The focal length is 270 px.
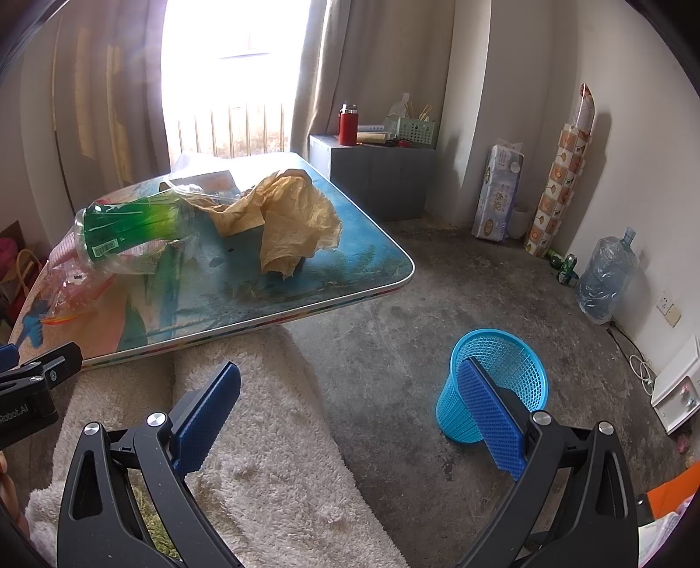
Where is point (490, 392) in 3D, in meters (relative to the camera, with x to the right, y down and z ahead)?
(0.051, 0.036, 0.082)

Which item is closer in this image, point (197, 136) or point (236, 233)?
point (236, 233)

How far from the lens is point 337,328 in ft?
2.772

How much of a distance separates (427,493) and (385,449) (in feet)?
0.520

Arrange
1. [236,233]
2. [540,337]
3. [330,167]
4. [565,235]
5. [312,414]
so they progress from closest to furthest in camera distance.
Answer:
[312,414]
[236,233]
[540,337]
[330,167]
[565,235]

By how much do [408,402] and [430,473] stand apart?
20.9 cm

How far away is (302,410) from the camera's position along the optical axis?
0.201 metres

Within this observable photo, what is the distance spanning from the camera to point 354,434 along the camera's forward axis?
593 mm

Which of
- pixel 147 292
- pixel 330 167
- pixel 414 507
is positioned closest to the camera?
pixel 147 292

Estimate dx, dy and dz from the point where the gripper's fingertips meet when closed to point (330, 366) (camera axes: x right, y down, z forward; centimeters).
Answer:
(-4.7, 18.0, 61.3)

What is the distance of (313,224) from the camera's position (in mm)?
291

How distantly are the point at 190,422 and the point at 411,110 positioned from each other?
60.01 inches

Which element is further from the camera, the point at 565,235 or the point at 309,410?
the point at 565,235

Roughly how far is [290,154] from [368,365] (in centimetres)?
63.2

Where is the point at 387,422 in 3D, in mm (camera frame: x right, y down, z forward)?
(102, 335, 621)

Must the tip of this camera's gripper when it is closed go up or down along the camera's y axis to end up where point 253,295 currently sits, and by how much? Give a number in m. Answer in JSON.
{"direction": "up", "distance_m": 0.031}

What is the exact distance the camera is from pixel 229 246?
30.6 cm

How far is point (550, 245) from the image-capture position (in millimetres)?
1303

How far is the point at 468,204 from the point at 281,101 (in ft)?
4.075

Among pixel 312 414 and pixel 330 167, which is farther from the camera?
pixel 330 167

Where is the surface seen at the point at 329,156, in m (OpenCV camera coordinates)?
(-0.075, -0.571, 1.052)

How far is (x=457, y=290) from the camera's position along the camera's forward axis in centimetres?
102.2

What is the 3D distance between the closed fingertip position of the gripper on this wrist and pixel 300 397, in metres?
0.107

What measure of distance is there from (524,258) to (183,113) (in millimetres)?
2128

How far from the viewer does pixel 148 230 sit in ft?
0.819

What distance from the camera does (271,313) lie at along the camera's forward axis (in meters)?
0.233

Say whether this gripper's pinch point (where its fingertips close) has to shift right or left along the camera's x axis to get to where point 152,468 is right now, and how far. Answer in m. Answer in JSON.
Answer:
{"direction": "left", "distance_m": 0.050}
